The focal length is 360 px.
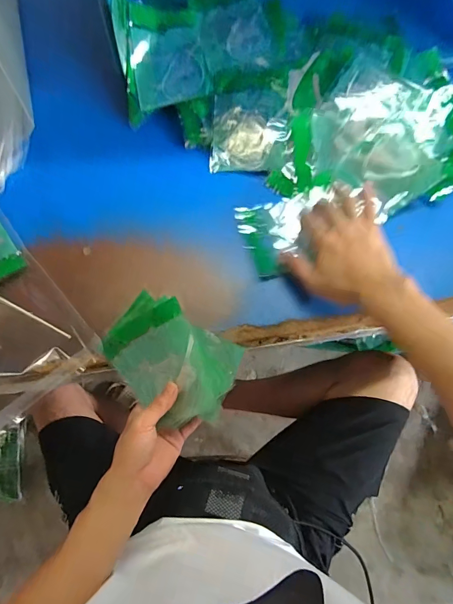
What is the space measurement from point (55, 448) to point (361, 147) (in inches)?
28.17

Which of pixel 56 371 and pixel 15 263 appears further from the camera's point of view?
pixel 15 263

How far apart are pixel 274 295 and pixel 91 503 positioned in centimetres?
34.4

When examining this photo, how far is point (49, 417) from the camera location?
0.63 metres

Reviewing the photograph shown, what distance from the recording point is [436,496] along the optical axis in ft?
3.42

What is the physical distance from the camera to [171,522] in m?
0.44

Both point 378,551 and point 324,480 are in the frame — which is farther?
point 378,551

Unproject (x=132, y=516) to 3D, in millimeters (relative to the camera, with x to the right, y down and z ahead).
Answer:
(-109, 253, 373)

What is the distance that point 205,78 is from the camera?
1.873ft

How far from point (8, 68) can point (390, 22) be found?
563 mm

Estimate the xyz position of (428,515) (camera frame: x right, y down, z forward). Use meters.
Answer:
(0.616, 0.663, 1.036)

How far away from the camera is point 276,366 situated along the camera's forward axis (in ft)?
3.81

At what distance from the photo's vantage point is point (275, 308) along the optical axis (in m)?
0.48

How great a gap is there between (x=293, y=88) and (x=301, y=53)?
0.180 feet

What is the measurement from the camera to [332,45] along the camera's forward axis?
578mm

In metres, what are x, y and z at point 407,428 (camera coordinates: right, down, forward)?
(0.572, 0.414, 1.124)

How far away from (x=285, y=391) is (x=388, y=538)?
709 mm

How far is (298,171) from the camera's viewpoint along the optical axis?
546mm

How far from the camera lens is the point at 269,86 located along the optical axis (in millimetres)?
561

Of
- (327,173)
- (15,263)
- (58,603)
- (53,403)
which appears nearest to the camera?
(58,603)

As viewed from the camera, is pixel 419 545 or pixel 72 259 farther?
pixel 419 545

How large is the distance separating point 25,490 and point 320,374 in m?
0.99

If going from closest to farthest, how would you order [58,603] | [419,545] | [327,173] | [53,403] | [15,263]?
[58,603]
[15,263]
[327,173]
[53,403]
[419,545]
